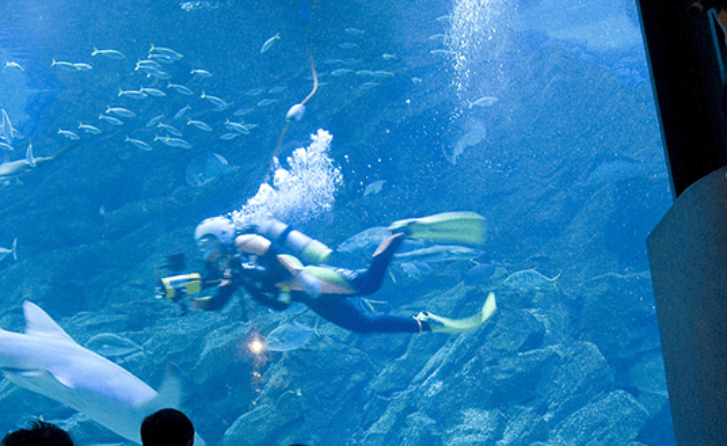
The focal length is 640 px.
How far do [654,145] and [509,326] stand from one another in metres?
7.71

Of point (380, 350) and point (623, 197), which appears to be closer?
point (380, 350)

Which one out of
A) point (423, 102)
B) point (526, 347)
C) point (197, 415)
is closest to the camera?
point (197, 415)

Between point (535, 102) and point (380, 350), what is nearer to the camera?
point (380, 350)

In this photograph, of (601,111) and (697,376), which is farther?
(601,111)

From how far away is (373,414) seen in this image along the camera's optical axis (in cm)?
1182

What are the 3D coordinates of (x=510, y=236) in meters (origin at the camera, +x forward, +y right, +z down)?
(15.18, 3.16, 0.33)

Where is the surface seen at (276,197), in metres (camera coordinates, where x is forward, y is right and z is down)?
(14.76, -2.09, -0.60)

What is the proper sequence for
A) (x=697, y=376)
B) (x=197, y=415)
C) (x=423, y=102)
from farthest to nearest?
(x=423, y=102), (x=197, y=415), (x=697, y=376)

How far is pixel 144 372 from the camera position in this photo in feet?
34.9

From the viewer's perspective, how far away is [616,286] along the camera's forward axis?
46.0 ft

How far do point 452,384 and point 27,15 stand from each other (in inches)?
521

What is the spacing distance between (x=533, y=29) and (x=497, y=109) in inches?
80.5

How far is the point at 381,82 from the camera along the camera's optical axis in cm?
1493

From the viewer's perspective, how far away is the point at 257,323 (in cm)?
1154

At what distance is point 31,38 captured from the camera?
15353mm

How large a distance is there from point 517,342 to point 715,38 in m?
10.5

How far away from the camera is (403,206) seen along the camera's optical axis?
51.7 feet

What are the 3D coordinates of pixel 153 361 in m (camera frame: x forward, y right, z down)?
(10.94, -3.79, 2.51)

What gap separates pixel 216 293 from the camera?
9137 millimetres

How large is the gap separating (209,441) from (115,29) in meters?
11.4

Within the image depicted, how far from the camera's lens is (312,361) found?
12.2 metres

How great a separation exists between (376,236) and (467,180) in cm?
412
